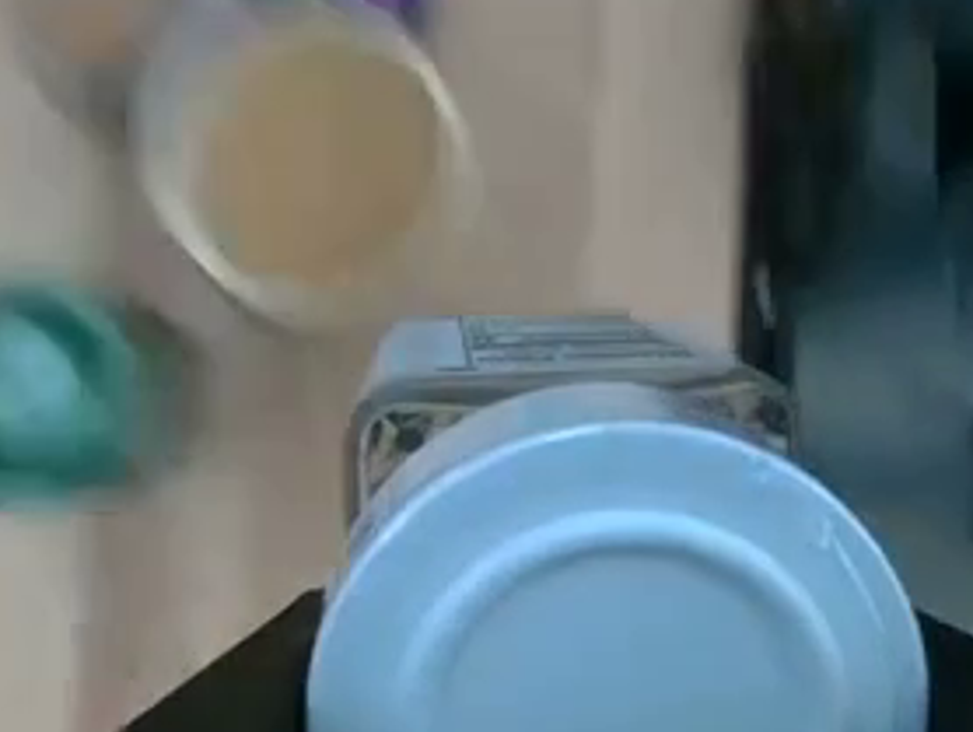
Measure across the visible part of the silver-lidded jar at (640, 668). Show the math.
Real size ≈ 4.4 cm
Edge pixels: (322, 608), (927, 723)
Size in the image = √((927 − 322)² + (723 − 608)²) = 616 px
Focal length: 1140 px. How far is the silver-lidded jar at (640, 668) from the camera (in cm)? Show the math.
Depth = focal length × real size ÷ size in the image = 1140 × 4.4 ÷ 616 = 8.1 cm
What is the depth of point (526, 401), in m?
0.09
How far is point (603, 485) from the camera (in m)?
0.08
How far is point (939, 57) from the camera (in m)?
0.31
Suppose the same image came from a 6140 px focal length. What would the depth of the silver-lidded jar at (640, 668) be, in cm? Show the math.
Depth = focal length × real size ÷ size in the image = 6140 × 4.4 ÷ 616 = 43.9 cm
